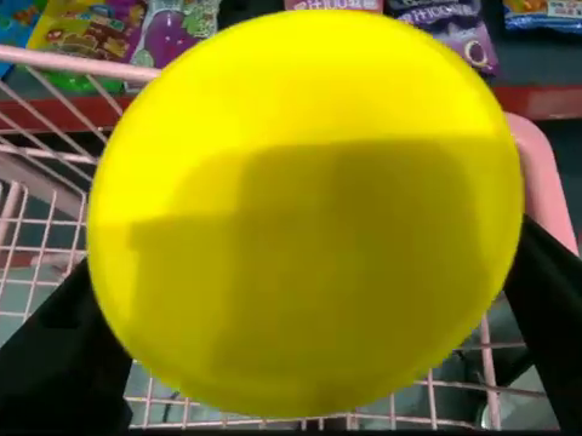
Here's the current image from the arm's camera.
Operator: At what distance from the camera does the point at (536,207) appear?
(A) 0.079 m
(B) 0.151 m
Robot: B
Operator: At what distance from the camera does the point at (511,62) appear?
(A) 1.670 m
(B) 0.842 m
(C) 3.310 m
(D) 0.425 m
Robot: D
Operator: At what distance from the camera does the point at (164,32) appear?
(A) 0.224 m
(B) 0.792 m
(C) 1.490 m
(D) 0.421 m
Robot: D
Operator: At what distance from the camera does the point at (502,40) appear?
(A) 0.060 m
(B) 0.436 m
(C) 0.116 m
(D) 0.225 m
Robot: B
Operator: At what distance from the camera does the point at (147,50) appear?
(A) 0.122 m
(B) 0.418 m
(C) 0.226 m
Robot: B
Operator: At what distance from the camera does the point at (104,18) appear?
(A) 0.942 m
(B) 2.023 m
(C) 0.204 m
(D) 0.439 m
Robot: D
